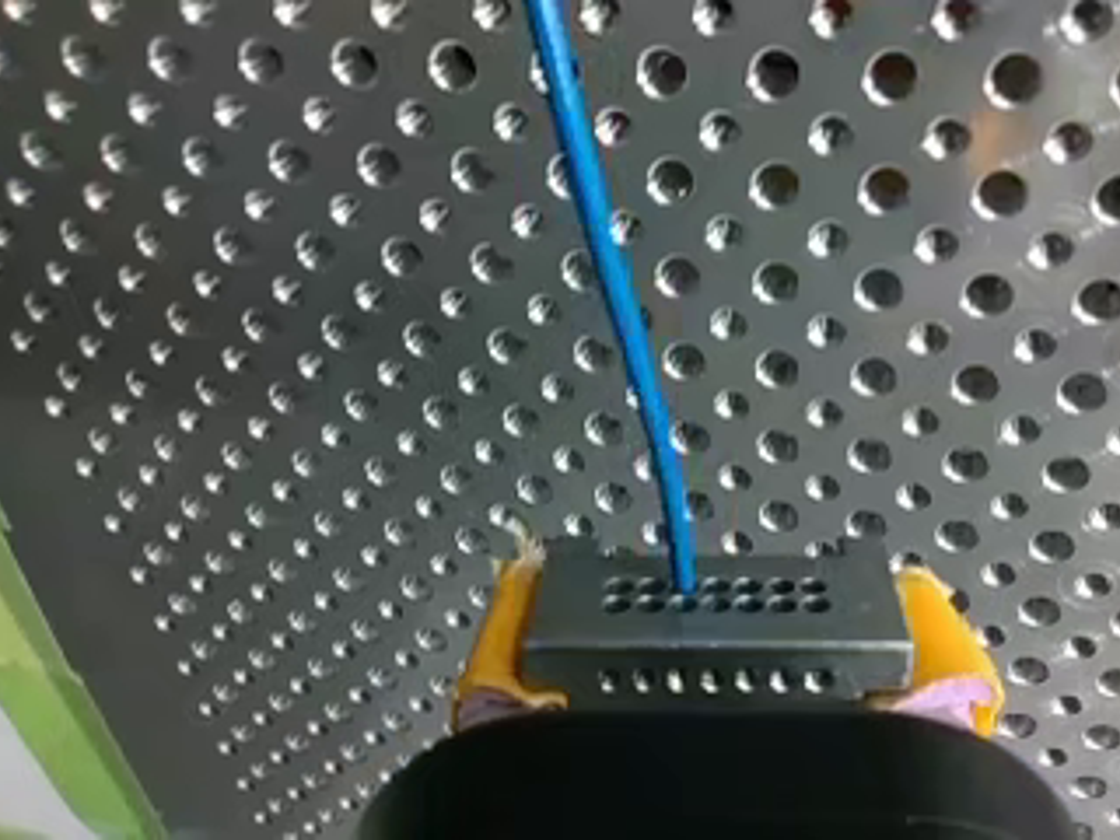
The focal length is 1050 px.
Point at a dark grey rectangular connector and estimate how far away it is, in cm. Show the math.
Position in the image: (785, 635)
Endpoints: (530, 623), (904, 623)
Apparent size = 904 − 530 = 374 px
Physical size ≈ 3.8 cm
Distance from the camera = focal length × physical size ÷ apparent size = 1050 × 3.8 ÷ 374 = 10.7 cm
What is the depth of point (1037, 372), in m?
0.207
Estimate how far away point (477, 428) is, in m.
0.249
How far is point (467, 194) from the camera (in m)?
0.211
